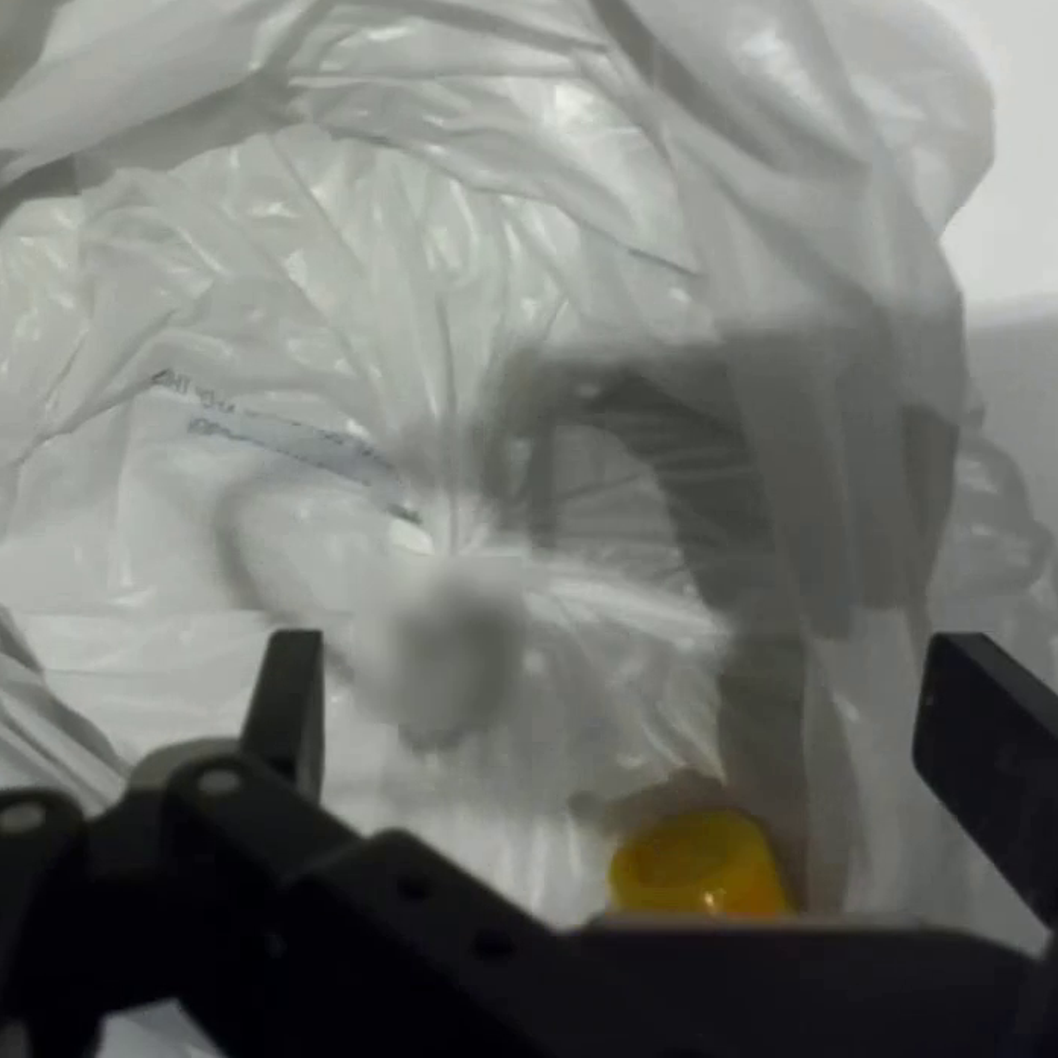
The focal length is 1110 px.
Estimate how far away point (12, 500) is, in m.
0.283
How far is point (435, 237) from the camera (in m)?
0.232
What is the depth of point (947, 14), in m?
0.206
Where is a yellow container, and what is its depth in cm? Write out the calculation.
Position in the image: (696, 862)
Endpoints: (611, 864), (776, 864)
Apparent span = 776 − 611 = 165 px
Actual span ≈ 3.8 cm
Depth = focal length × actual span / apparent span = 1110 × 3.8 / 165 = 25.6 cm
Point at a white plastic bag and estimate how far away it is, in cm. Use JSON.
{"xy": [123, 310], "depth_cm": 25.7}
